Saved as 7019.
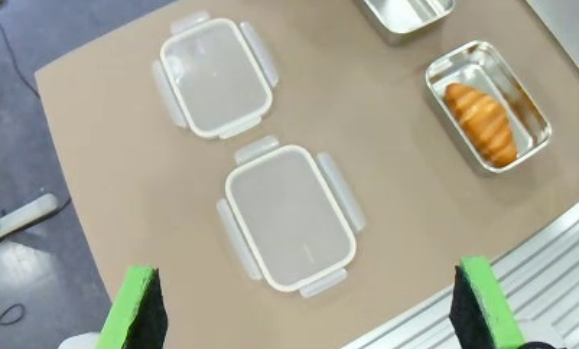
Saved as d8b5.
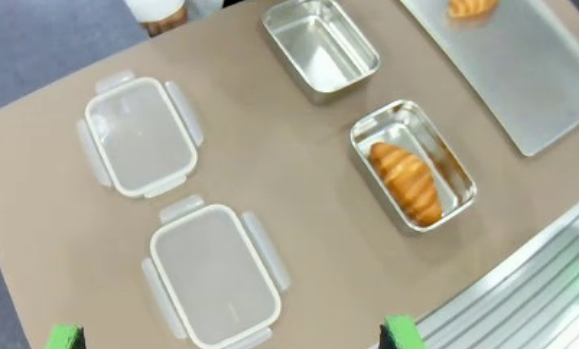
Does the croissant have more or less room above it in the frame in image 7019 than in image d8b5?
less
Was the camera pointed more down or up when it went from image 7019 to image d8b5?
up
